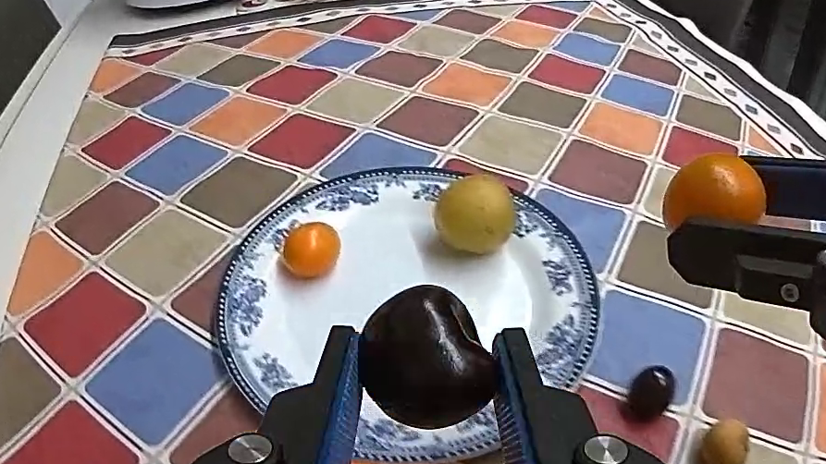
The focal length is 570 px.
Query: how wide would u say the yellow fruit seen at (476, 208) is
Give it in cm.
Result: ~4.8 centimetres
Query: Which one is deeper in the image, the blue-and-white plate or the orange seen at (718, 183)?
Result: the blue-and-white plate
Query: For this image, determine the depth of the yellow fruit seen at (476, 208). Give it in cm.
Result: ~32.8 centimetres
